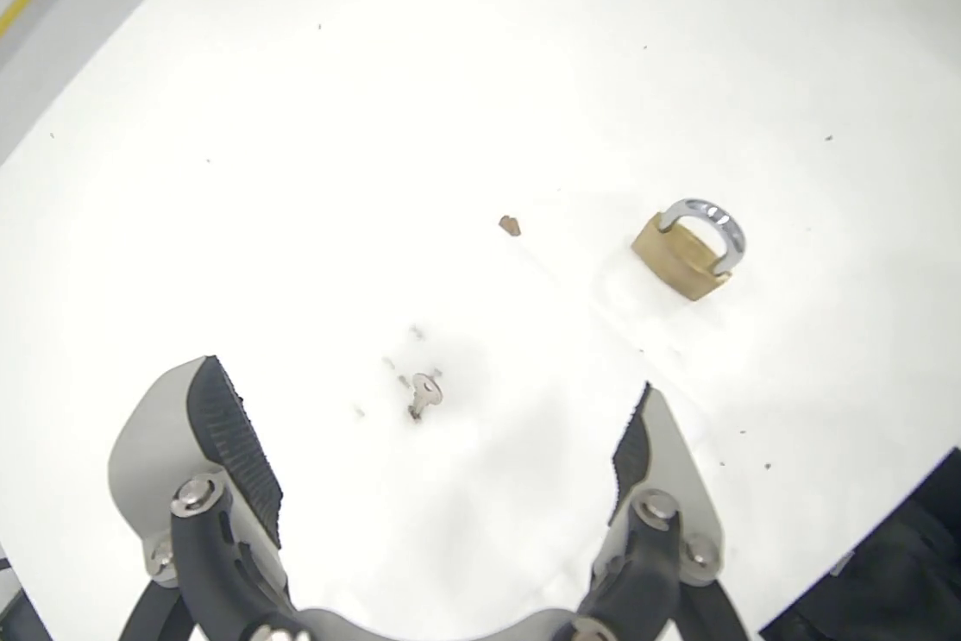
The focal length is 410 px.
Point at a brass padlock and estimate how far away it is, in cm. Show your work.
Position in the image: (675, 255)
Opposite edges: (661, 213), (727, 279)
Apparent size = √((727 − 661)² + (279 − 213)²) = 93 px
Real size ≈ 4.3 cm
Distance = focal length × real size / apparent size = 410 × 4.3 / 93 = 19.0 cm
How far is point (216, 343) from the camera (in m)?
0.258
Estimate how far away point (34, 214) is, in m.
0.292
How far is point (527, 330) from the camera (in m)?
0.227
